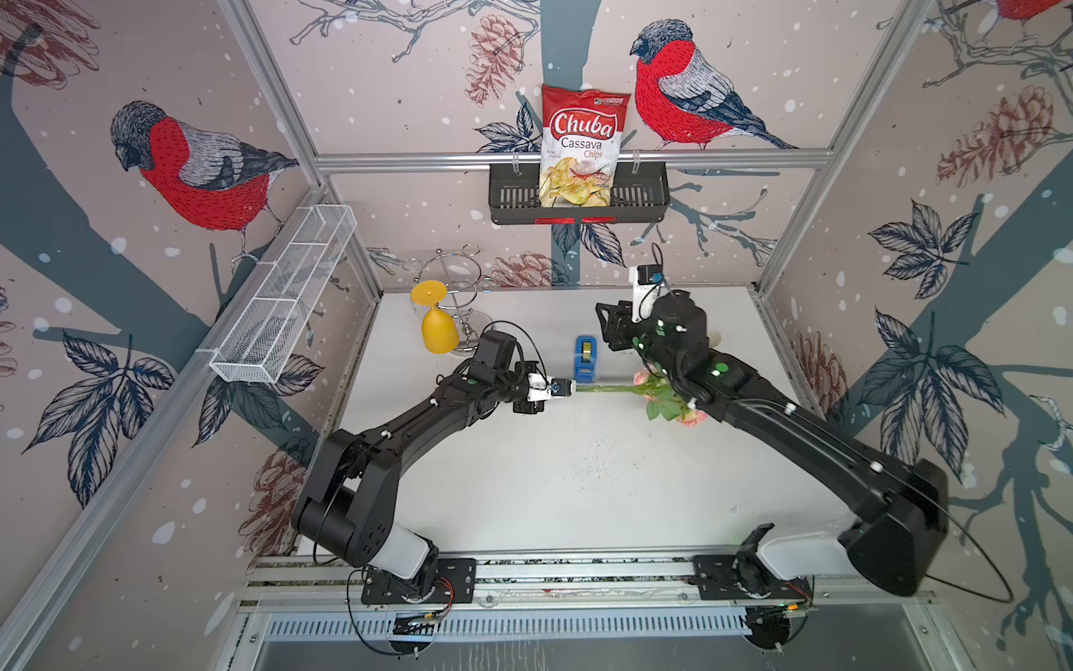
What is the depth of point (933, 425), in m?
0.71
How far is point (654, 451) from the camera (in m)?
0.91
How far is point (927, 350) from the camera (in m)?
0.72
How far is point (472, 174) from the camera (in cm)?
100.3
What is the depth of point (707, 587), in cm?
73.2
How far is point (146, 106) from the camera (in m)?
0.58
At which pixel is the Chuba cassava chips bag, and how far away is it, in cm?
(580, 130), 84.4 cm
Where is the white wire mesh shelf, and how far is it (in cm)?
(256, 349), 70.7 cm
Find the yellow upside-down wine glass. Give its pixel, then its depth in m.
(440, 332), 0.939 m
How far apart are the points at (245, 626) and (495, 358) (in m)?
0.65
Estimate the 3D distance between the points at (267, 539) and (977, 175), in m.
1.39
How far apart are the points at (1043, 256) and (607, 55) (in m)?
0.76
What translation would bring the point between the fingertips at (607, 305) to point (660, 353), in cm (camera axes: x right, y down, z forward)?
5.6, 7.8, -15.4
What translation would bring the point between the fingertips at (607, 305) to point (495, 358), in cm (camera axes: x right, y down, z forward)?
-20.0, 9.3, -6.4
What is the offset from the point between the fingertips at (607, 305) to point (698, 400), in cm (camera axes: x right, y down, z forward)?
9.0, 13.4, -21.5
